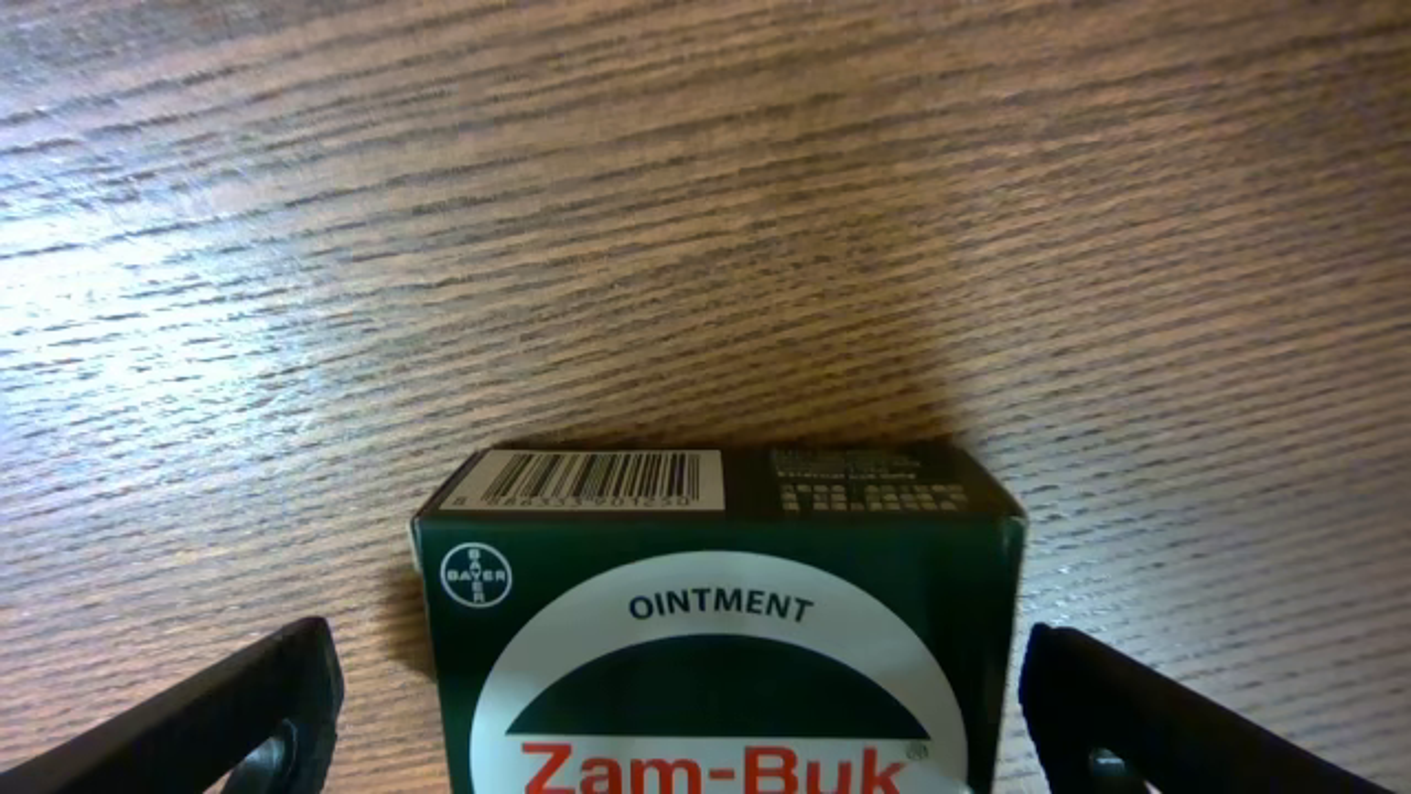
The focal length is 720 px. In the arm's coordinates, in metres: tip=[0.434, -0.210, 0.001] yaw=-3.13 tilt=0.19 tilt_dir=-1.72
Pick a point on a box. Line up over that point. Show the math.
Box: pixel (722, 614)
Where the gripper would land: (697, 656)
Error right in the image ≈ 0.002 m
Error up in the image ≈ 0.016 m
Image right, in the arm's axes = (cos(yaw), sin(yaw)) = (cos(-3.13), sin(-3.13)) = (-1.000, -0.012)
Image up, in the arm's axes = (-sin(yaw), cos(yaw)) = (0.012, -1.000)
Move = error right × image right + error up × image up = 0.002 × (-1.000, -0.012) + 0.016 × (0.012, -1.000) = (-0.002, -0.016) m
New position = tip + move = (0.434, -0.210) + (-0.002, -0.016) = (0.432, -0.226) m
Distance to move = √((-0.002)² + (-0.016)²) = 0.016 m
Already lined up (within 0.02 m)? 0.016 < 0.02, so yes
